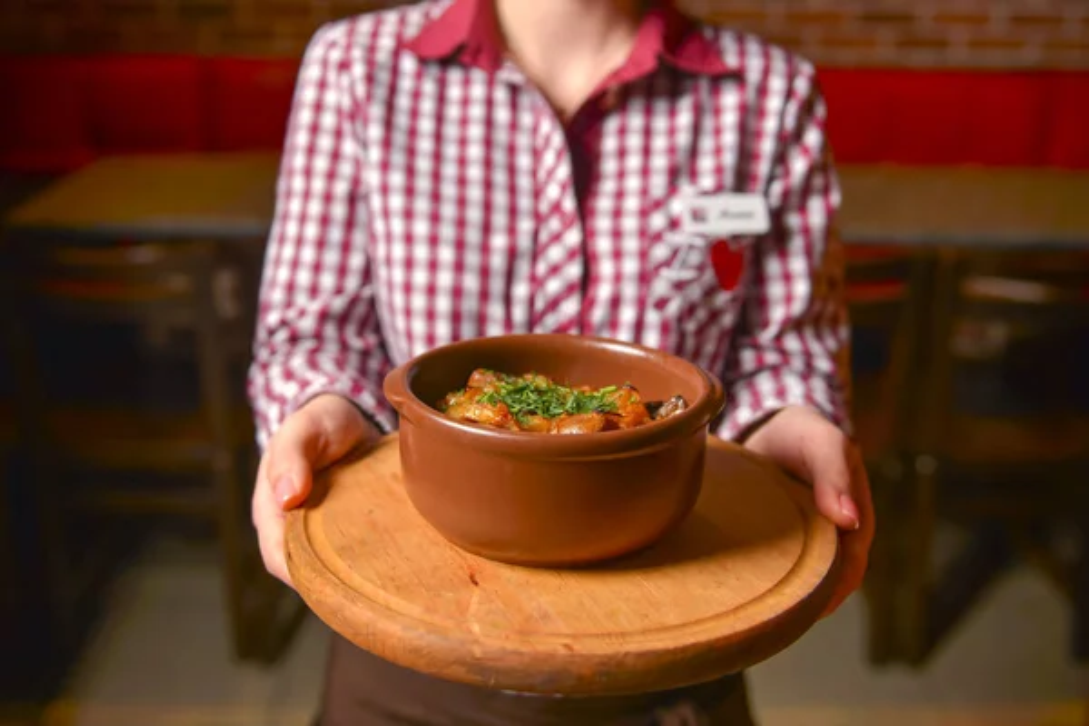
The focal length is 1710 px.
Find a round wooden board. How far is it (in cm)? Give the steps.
Location: (565, 610)
Opposite edges: (293, 578), (826, 588)
Apparent size = √((826 − 293)² + (588 − 578)²) = 533 px
Actual size ≈ 28.5 cm
Depth = focal length × actual size ÷ apparent size = 1710 × 28.5 ÷ 533 = 91.4 cm
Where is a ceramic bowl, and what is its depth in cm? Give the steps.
Location: (552, 469)
Opposite edges: (400, 447), (701, 454)
Apparent size = √((701 − 400)² + (454 − 447)²) = 301 px
Actual size ≈ 16.2 cm
Depth = focal length × actual size ÷ apparent size = 1710 × 16.2 ÷ 301 = 92.0 cm
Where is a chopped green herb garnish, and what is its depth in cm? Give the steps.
Location: (547, 398)
Opposite edges: (483, 394), (616, 405)
Apparent size = √((616 − 483)² + (405 − 394)²) = 133 px
Actual size ≈ 7.6 cm
Depth = focal length × actual size ÷ apparent size = 1710 × 7.6 ÷ 133 = 97.7 cm
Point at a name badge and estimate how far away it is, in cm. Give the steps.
Location: (726, 215)
Opposite edges: (683, 218), (770, 215)
Apparent size = √((770 − 683)² + (218 − 215)²) = 87 px
Actual size ≈ 6.2 cm
Depth = focal length × actual size ÷ apparent size = 1710 × 6.2 ÷ 87 = 121.9 cm
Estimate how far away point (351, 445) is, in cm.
107.2
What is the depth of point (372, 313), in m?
1.251
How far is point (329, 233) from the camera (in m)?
1.224
